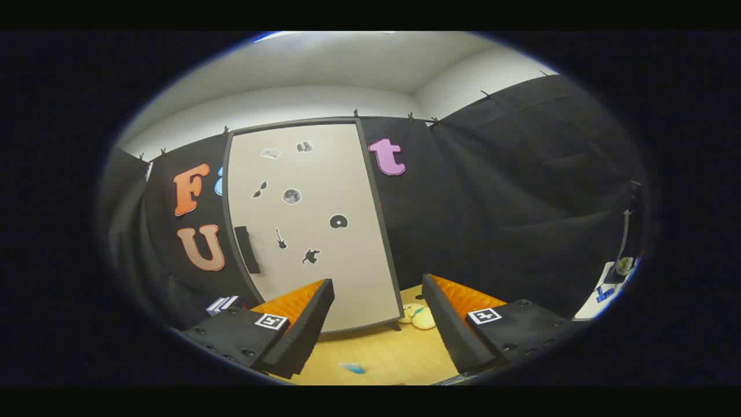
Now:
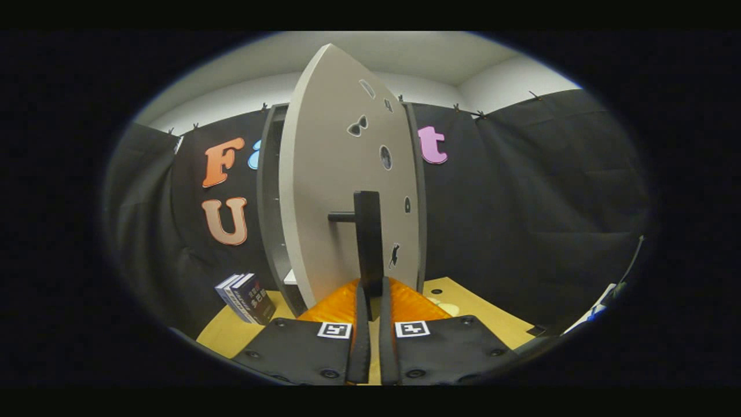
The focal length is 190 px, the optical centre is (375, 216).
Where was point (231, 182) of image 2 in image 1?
[201, 209]
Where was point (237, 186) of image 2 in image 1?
[207, 214]
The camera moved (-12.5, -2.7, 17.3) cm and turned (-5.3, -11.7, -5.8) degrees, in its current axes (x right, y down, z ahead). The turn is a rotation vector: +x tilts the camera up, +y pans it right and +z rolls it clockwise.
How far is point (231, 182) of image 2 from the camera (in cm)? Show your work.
Same point in image 1: (201, 209)
Lens distortion: too large to triangulate
Estimated depth ≈ 70.0 cm
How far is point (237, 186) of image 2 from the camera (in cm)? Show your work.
Same point in image 1: (207, 214)
Lens distortion: too large to triangulate
Estimated depth ≈ 70.9 cm
